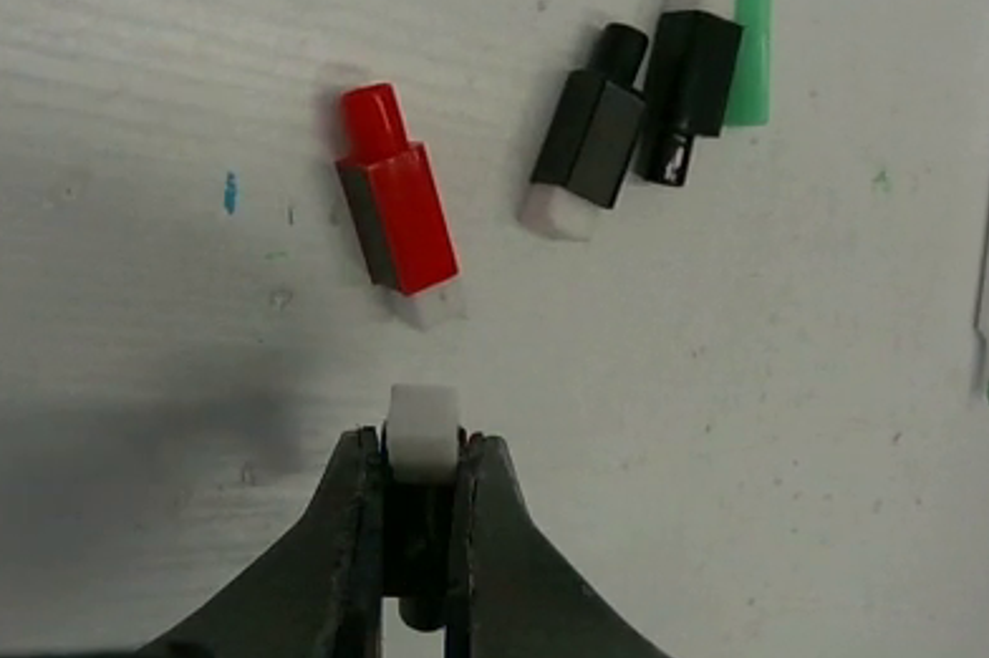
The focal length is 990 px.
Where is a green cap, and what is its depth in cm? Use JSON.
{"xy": [758, 56], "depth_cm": 19.6}
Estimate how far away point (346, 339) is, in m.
0.172
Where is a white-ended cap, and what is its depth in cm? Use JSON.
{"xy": [425, 424], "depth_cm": 13.0}
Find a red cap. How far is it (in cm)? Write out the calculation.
Pixel: (392, 205)
Edges: (361, 89), (421, 293)
Size in pixels = sqrt((421 - 361)^2 + (293 - 89)^2) = 213 px
True size ≈ 3.4 cm
Depth = focal length * true size / size in pixels = 990 * 3.4 / 213 = 15.8 cm
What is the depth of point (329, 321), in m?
0.169
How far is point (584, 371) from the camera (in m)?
0.200
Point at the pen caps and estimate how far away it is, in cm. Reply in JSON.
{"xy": [589, 137], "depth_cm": 17.7}
